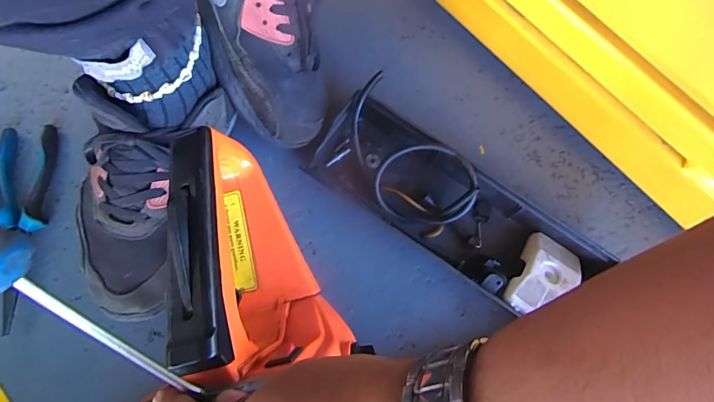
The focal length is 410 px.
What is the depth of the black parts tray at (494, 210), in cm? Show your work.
Opposite edges: (337, 114), (587, 277)
True size ≈ 28.2 cm
Size in the image = sqrt((587 - 337)^2 + (277 - 114)^2) = 298 px
Distance = focal length * true size / size in the image = 410 * 28.2 / 298 = 38.8 cm
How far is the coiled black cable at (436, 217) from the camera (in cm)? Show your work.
Opposite edges: (357, 94), (469, 212)
True size ≈ 15.5 cm
Size in the image = sqrt((469 - 357)^2 + (212 - 94)^2) = 163 px
Distance = focal length * true size / size in the image = 410 * 15.5 / 163 = 39.0 cm
